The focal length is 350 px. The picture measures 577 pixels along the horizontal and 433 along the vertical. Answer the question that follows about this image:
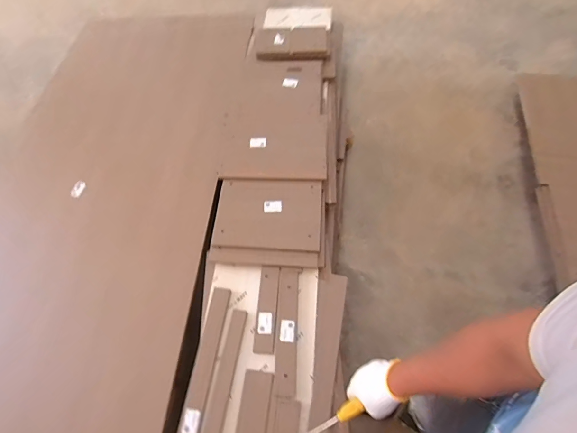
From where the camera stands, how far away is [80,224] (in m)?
1.547

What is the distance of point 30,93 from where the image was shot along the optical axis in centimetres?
217.4

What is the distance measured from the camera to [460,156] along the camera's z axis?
1.684 m

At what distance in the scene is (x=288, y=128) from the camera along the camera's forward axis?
136.1 cm

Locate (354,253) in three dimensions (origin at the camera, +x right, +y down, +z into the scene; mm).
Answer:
(276, 155, 1508)

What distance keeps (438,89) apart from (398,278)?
1032mm

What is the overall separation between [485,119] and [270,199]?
47.48 inches

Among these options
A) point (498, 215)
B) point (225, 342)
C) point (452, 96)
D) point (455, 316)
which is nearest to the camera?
point (225, 342)

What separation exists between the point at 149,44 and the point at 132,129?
42.1cm

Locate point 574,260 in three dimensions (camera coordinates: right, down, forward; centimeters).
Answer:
(111.0, 17.0, 144.5)

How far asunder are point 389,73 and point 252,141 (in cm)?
112.7

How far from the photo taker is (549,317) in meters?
0.352

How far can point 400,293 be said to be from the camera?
57.16 inches

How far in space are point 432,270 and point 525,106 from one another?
3.083 ft

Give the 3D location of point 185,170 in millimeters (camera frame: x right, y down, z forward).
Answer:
(-500, -223, 1687)

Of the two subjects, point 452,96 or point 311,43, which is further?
point 452,96

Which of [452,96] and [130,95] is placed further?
[452,96]

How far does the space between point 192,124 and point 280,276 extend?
940 mm

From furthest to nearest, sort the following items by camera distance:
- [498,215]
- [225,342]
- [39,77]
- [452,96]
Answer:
1. [39,77]
2. [452,96]
3. [498,215]
4. [225,342]

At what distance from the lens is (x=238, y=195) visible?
121.9 centimetres

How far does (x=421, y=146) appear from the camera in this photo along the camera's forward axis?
5.613 feet

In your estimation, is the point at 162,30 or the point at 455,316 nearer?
the point at 455,316

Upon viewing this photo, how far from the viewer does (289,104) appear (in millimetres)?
1414
